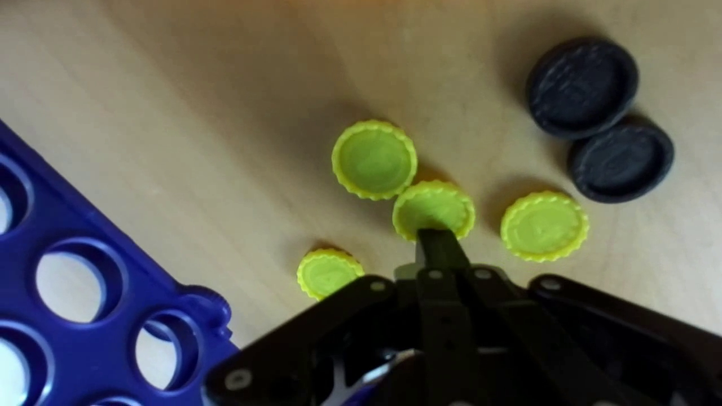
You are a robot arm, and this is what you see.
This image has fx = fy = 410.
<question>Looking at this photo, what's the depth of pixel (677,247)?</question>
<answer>Estimated at 16.2 cm.</answer>
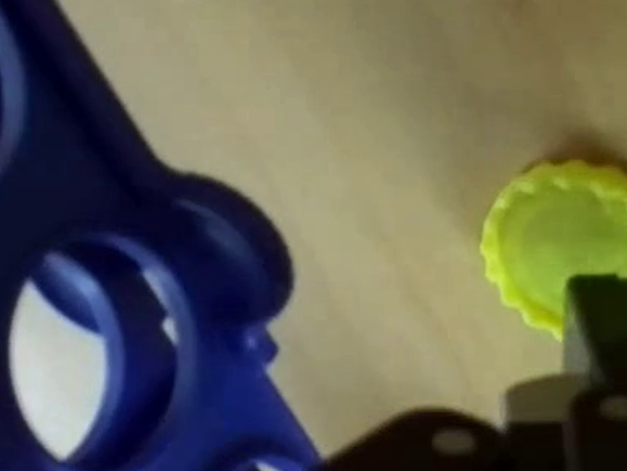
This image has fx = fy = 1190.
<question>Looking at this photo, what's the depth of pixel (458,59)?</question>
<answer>Estimated at 16.5 cm.</answer>
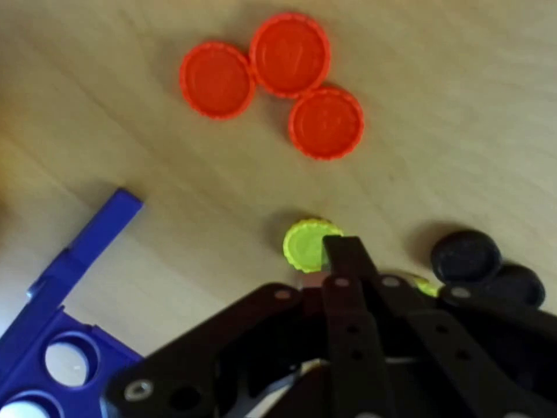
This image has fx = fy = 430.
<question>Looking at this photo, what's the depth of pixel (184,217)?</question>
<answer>Estimated at 22.3 cm.</answer>
